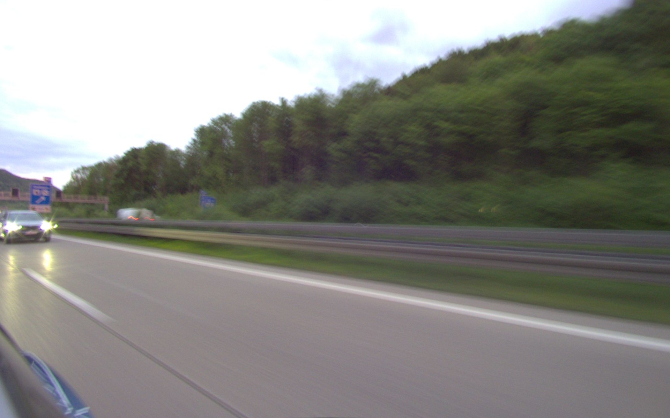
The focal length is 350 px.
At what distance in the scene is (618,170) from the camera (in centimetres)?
2711

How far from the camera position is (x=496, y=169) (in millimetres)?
35186

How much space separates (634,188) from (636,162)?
4.06 meters

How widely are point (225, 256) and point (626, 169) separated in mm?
31142

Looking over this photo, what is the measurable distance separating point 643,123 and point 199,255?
3173 cm

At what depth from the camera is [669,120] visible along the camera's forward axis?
27.1m

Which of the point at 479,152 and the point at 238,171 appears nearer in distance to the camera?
the point at 479,152

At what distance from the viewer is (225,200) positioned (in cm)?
6544

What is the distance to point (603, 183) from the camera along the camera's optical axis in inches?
1067

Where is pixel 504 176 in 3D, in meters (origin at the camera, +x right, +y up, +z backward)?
(16.41, 2.91, -32.65)

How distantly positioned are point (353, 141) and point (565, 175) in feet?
79.5

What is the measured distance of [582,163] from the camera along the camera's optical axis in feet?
98.6

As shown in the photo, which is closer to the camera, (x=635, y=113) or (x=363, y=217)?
(x=635, y=113)

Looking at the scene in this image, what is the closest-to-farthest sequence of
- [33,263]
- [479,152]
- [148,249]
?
[33,263]
[148,249]
[479,152]

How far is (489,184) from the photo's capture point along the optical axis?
33785mm

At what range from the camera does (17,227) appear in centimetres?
2113

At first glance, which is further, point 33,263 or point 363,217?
point 363,217

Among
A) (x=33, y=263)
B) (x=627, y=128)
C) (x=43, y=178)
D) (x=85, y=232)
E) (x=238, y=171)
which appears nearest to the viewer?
(x=33, y=263)

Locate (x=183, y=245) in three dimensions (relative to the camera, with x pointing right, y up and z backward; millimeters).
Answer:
(-5980, -1489, -14210)

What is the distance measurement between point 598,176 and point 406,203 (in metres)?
16.8

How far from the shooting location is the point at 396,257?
304 inches

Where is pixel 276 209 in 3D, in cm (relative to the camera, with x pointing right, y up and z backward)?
(-761, -25, -5021)

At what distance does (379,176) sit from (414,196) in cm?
1003
